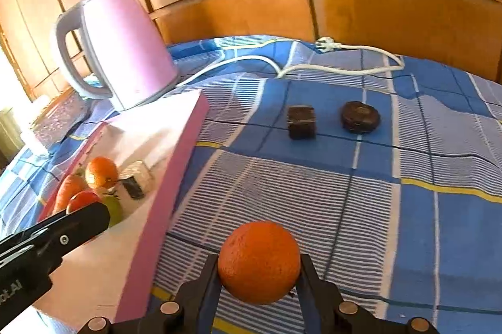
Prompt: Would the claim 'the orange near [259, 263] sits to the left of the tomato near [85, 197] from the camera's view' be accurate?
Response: no

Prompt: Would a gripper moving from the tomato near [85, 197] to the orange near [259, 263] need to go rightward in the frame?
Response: yes

